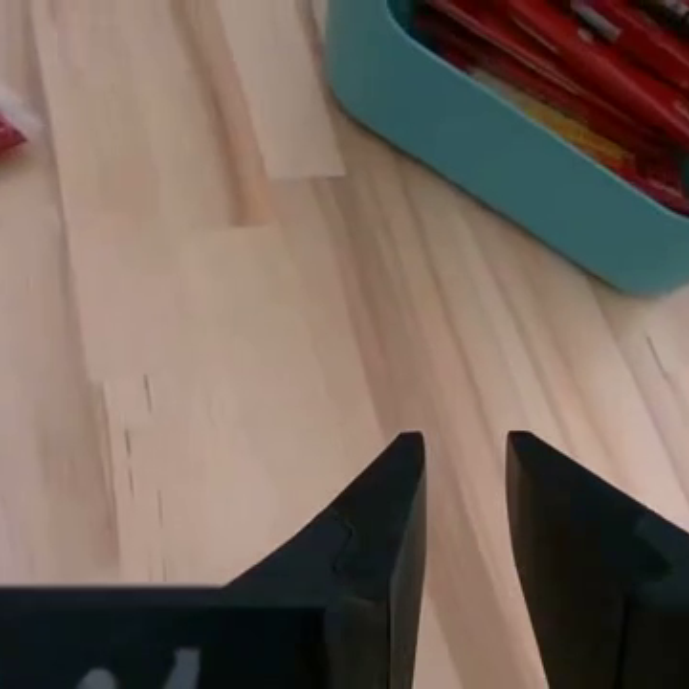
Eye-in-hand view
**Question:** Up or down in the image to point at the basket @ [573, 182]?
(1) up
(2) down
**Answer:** 1

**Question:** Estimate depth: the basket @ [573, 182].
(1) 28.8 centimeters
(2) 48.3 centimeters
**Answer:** 1

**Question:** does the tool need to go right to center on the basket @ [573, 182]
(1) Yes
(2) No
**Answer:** 1

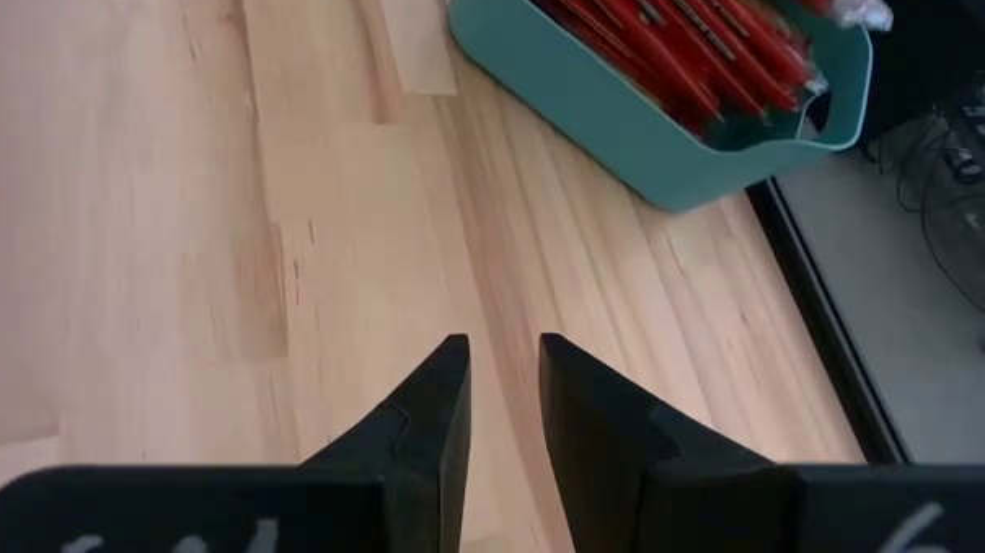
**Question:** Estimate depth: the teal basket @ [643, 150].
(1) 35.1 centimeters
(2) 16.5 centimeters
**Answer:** 1

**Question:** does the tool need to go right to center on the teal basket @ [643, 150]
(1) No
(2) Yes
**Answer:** 2

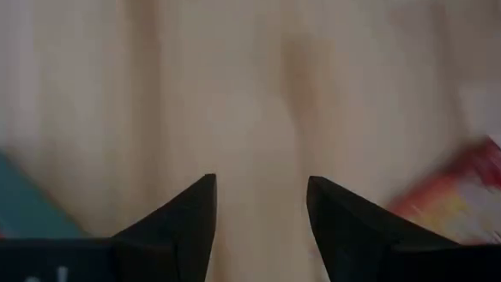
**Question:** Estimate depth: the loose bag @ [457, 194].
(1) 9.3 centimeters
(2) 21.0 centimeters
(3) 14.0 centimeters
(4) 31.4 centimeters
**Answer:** 2

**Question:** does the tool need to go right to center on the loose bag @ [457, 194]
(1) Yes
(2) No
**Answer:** 1

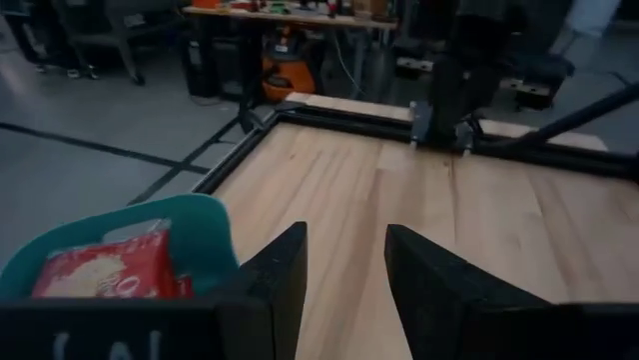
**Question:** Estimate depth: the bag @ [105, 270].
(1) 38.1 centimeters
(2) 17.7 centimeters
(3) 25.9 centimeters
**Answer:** 3

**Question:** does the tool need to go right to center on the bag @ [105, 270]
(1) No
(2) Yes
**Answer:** 1

